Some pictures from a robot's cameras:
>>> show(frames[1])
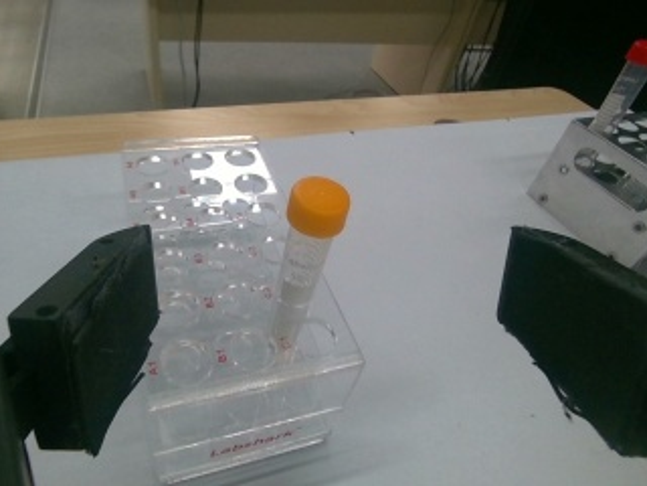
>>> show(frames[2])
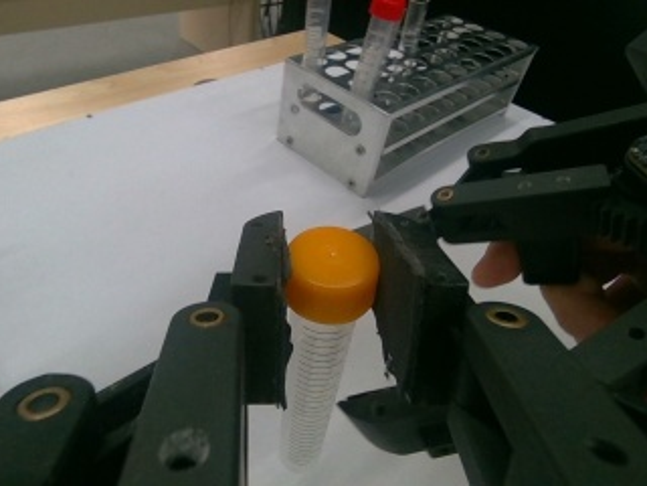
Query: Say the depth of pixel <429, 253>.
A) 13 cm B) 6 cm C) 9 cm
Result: C) 9 cm
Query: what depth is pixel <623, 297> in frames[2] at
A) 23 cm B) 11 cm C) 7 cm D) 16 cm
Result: D) 16 cm
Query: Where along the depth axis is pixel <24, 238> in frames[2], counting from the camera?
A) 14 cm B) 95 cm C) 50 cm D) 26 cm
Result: D) 26 cm
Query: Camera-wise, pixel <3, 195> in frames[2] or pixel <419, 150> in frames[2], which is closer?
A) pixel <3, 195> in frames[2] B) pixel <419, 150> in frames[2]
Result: A) pixel <3, 195> in frames[2]
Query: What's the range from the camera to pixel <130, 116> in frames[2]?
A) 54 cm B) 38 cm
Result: B) 38 cm
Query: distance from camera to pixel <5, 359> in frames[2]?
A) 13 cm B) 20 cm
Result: B) 20 cm
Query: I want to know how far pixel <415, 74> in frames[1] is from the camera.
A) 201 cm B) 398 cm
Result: A) 201 cm
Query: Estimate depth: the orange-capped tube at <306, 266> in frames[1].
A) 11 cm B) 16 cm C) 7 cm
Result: B) 16 cm
